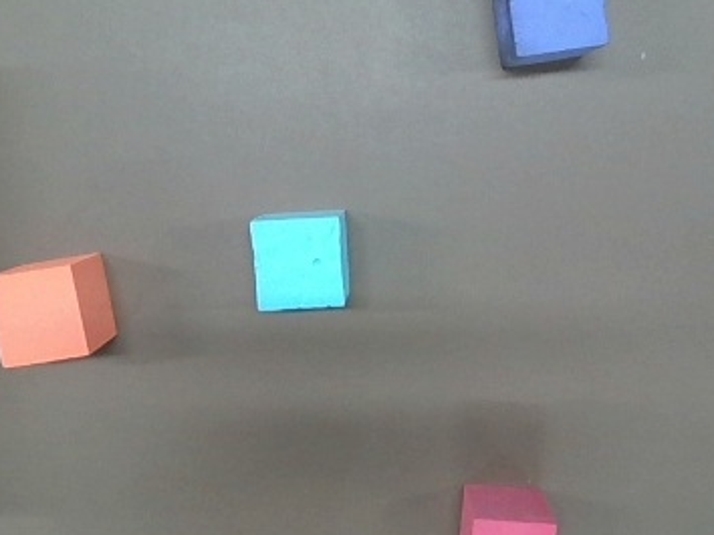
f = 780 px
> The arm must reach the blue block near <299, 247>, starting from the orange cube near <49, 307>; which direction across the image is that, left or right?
right
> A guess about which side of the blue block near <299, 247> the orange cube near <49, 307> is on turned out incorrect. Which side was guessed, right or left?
right
